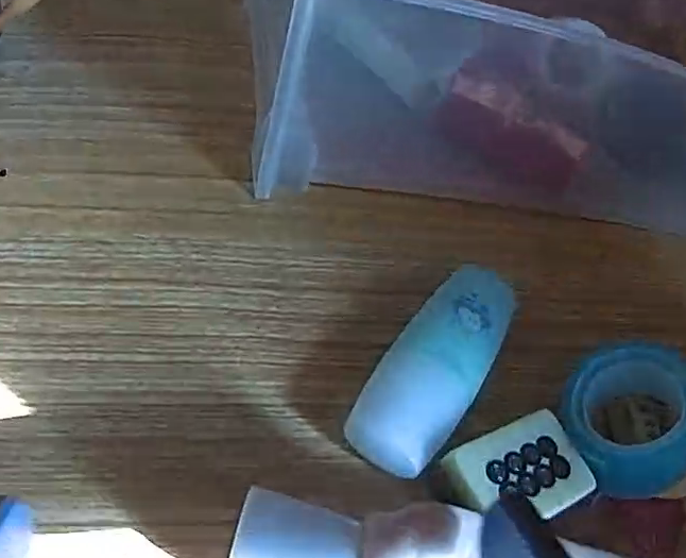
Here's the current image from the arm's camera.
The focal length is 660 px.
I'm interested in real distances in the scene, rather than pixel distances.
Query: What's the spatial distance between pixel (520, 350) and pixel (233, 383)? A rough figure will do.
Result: 0.09 meters
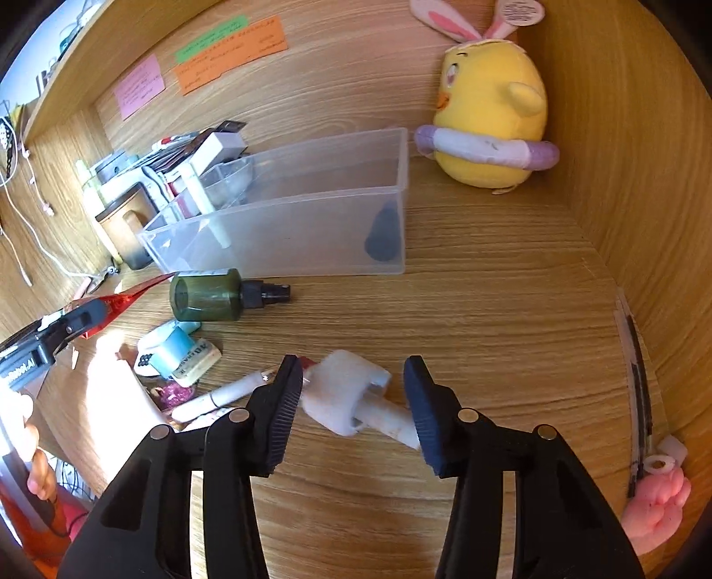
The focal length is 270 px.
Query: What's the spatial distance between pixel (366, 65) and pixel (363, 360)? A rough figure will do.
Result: 0.38 meters
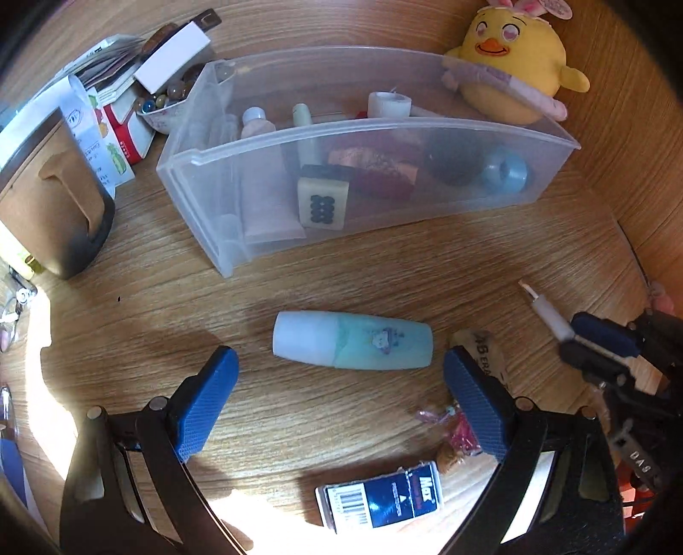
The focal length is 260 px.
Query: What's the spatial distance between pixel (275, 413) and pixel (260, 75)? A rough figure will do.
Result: 0.24 meters
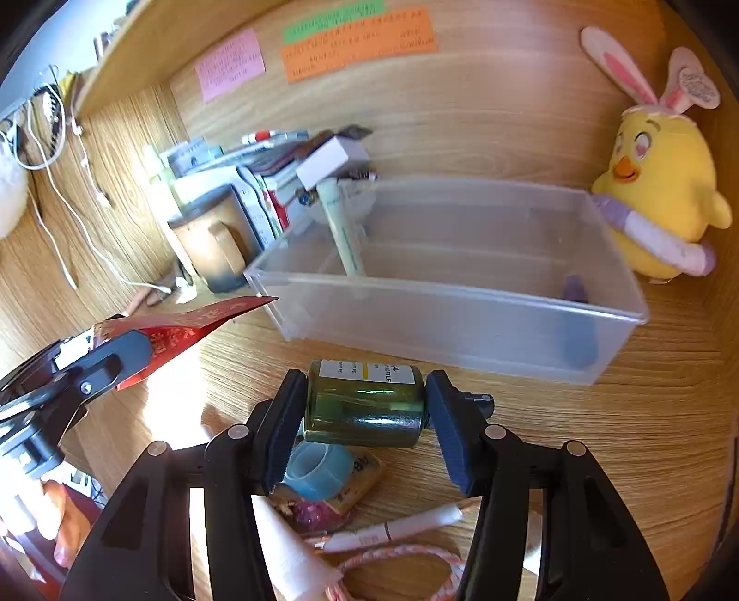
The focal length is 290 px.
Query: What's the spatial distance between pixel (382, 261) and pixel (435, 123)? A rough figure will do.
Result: 0.19 meters
